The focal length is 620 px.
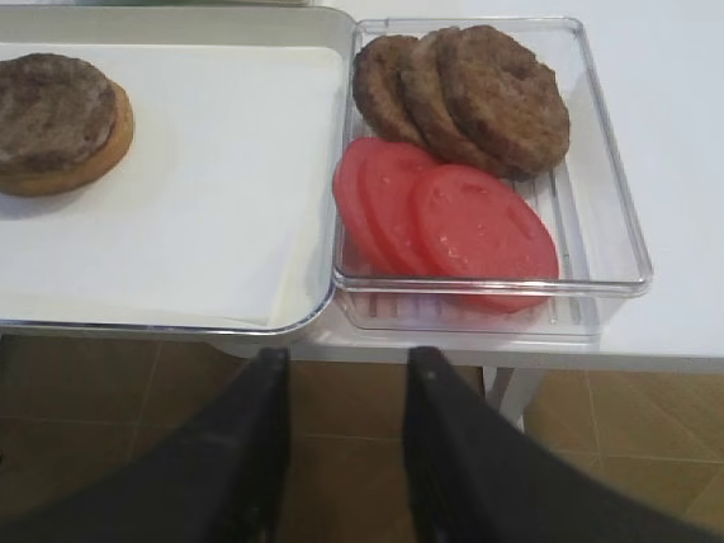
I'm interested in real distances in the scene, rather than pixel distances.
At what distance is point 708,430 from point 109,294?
1185 mm

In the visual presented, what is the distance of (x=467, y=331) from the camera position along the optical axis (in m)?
0.303

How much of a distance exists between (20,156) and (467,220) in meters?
0.233

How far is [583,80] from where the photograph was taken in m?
0.357

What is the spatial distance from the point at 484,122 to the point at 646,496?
1.019 m

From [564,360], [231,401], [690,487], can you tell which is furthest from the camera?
[690,487]

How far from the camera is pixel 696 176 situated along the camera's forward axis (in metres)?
0.360

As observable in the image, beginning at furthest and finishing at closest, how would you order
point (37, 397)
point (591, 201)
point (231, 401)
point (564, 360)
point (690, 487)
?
point (37, 397), point (690, 487), point (591, 201), point (564, 360), point (231, 401)

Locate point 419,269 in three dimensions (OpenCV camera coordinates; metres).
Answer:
(0.025, -0.001, 0.275)

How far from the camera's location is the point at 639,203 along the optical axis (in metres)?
0.349

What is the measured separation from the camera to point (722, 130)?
15.02 inches

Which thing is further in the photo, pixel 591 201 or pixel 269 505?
pixel 591 201

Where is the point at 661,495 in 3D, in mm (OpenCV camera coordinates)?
(524, 392, 1109)

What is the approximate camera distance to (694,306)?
31.1 cm

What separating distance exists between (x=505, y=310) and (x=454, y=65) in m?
0.130

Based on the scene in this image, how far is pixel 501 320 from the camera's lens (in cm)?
29.8

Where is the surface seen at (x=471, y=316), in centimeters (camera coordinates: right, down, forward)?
(5.2, 2.1, 29.5)

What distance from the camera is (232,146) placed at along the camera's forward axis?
1.235 ft

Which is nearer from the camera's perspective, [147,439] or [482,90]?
[482,90]

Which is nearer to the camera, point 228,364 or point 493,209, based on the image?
point 493,209

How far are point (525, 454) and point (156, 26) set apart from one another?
0.433 metres

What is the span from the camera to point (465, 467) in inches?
2.94

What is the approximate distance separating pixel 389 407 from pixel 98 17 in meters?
0.931
